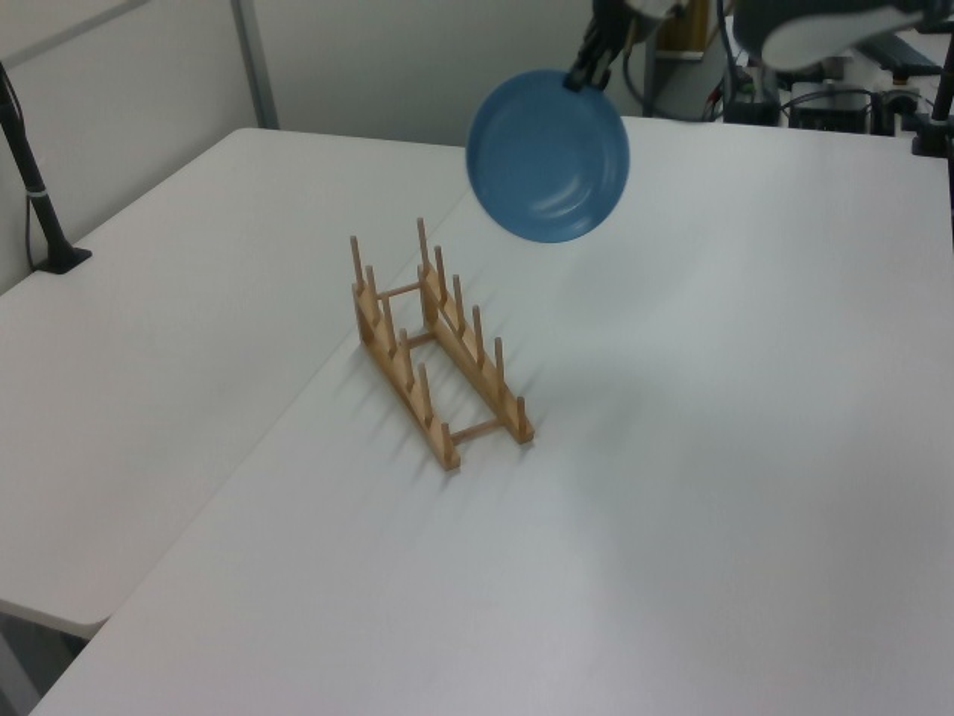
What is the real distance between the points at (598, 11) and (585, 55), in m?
0.073
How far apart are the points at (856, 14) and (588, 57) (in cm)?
30.6
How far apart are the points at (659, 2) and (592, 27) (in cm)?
13.5
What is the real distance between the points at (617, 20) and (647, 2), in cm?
4.8
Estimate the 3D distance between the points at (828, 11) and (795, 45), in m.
0.036
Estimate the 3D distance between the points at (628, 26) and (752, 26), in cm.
15.4
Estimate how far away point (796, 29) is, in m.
0.775
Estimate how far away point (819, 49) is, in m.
0.796
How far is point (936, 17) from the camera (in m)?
0.787
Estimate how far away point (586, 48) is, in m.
0.984
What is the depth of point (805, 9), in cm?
76.5
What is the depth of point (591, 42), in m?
0.973
